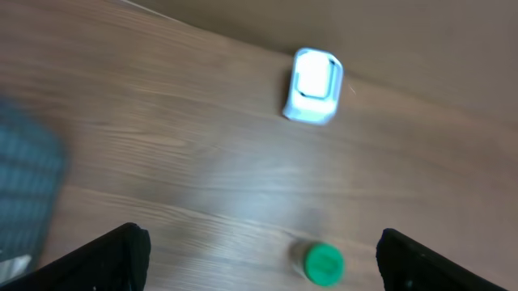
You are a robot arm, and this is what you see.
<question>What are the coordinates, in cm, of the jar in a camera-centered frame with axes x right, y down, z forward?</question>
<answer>(10.5, 19.1, 42.3)</answer>
